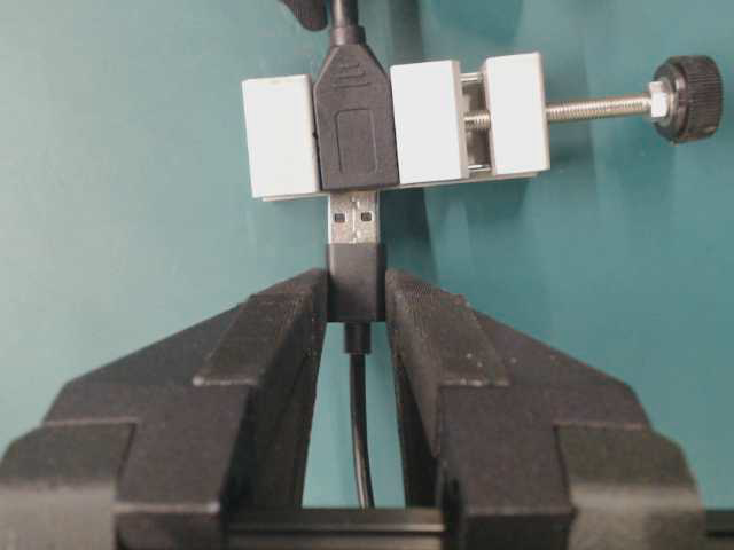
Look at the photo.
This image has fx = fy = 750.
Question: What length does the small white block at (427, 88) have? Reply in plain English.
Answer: I make the small white block at (427, 88) about 1 inch.

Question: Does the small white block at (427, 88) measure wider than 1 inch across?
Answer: no

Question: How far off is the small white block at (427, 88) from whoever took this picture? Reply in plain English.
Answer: I'd say 6 inches.

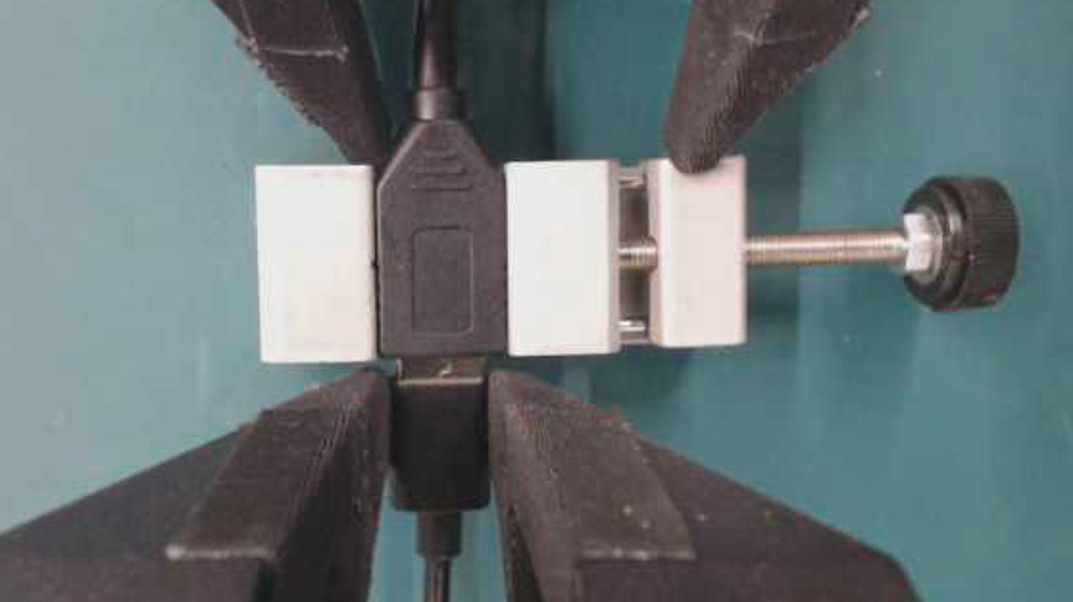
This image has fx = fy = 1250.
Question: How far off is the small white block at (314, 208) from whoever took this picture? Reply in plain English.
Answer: I'd say 6 inches.

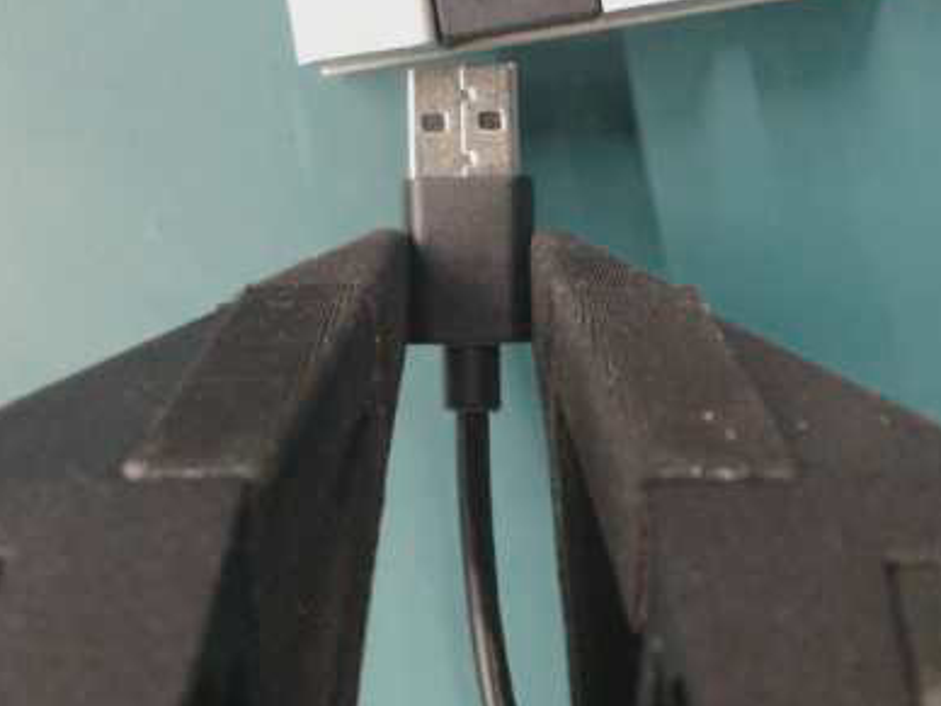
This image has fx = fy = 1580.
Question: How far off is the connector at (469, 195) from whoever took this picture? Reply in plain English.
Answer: I'd say 6 inches.

